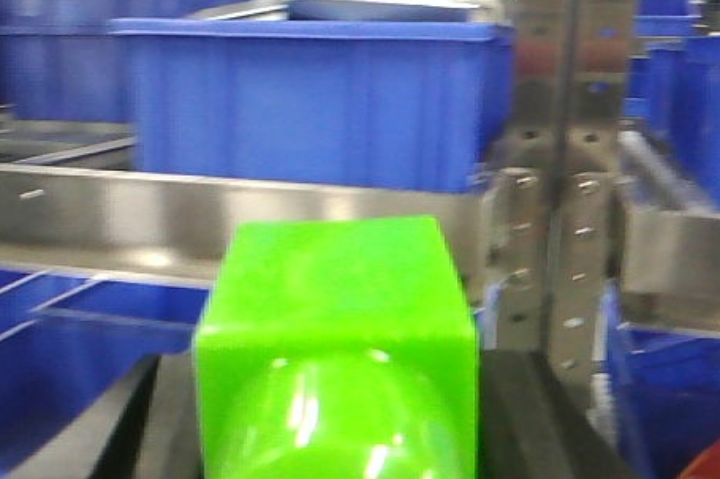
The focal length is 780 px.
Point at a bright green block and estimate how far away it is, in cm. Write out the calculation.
Location: (339, 377)
Endpoints: (198, 406), (478, 406)
Size in pixels = 478 - 198 = 280 px
Real size ≈ 3.2 cm
Distance = focal length · real size / size in pixels = 780 · 3.2 / 280 = 8.9 cm
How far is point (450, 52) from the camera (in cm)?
70.6
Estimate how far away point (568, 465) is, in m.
0.090
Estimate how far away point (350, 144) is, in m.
0.732
